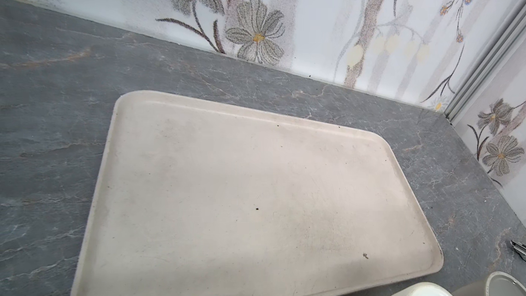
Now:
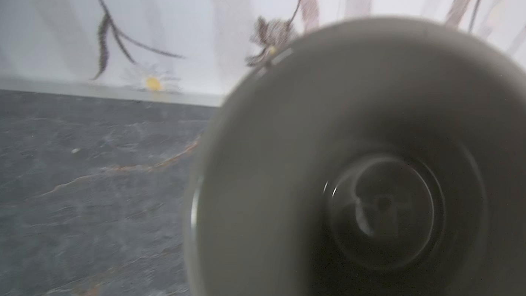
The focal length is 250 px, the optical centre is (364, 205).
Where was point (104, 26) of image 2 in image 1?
out of view
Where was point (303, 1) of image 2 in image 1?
out of view
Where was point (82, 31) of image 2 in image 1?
out of view
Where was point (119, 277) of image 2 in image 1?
out of view
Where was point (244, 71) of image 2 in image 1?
out of view
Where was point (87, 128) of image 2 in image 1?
out of view
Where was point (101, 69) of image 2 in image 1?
out of view
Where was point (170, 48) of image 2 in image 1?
out of view
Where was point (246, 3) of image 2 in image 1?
out of view
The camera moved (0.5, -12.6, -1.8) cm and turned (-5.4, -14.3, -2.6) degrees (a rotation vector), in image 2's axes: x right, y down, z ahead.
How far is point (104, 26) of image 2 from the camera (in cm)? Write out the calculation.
Same point in image 1: out of view, so can't triangulate
Estimated depth ~ 33.9 cm
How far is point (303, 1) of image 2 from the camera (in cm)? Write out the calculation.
Same point in image 1: out of view, so can't triangulate
Estimated depth ~ 37.0 cm
